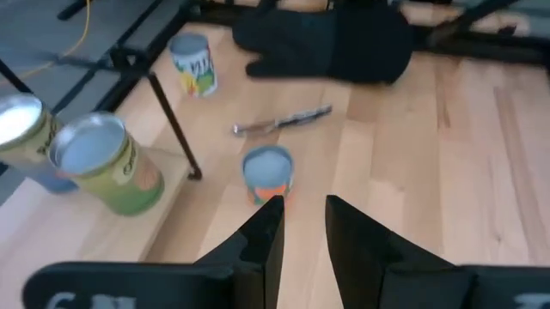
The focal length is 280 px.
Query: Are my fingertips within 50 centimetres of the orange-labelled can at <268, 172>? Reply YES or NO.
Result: YES
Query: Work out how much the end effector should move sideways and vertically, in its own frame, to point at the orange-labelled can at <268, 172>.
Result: left: 2.2 centimetres / down: 7.6 centimetres
